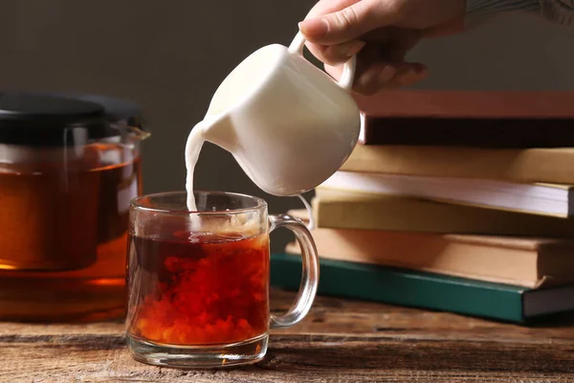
How wide is the white ceramic jug at pixel (284,119), for grasping purposes? Tell me briefly. Answer: 7.9 cm or so.
the depth at the glass cup at pixel (207,280)? Tell me briefly. Answer: About 77.3 cm.
